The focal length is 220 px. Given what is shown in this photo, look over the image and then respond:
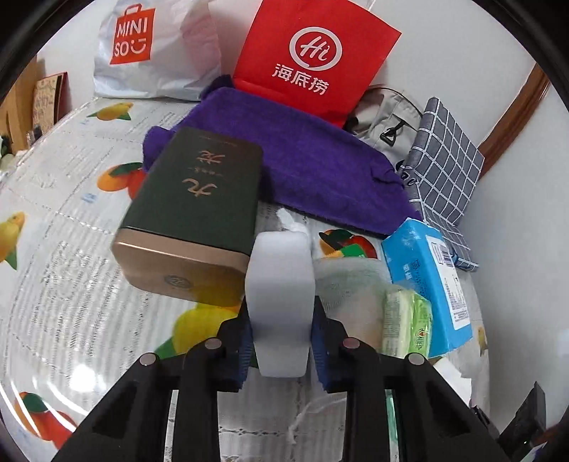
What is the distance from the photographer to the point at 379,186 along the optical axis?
1.105 ft

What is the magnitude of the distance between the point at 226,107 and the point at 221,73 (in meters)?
0.12

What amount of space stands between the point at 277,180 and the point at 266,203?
0.03 metres

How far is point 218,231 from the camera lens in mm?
110

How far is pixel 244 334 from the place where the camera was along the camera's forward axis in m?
0.09

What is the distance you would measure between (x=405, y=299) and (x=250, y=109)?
32.6 cm

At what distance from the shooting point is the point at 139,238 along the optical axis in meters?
0.09

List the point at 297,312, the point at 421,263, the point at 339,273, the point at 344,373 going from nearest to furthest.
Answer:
1. the point at 344,373
2. the point at 297,312
3. the point at 339,273
4. the point at 421,263

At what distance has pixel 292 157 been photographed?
0.28 meters

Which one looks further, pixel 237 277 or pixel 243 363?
pixel 237 277

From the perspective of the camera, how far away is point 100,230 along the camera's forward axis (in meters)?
0.14

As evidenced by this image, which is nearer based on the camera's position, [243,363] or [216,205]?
[243,363]

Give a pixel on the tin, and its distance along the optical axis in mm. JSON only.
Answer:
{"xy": [199, 210], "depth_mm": 112}

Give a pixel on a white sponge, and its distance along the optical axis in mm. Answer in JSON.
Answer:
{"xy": [281, 295], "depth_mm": 90}

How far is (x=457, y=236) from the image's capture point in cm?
38.6

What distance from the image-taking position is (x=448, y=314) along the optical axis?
0.16m

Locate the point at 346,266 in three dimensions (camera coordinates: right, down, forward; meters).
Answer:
(0.046, 0.013, 0.149)

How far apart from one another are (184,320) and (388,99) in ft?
1.54

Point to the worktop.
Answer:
(71, 277)

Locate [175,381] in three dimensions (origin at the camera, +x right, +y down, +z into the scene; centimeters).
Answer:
(-3.8, 4.9, 6.1)
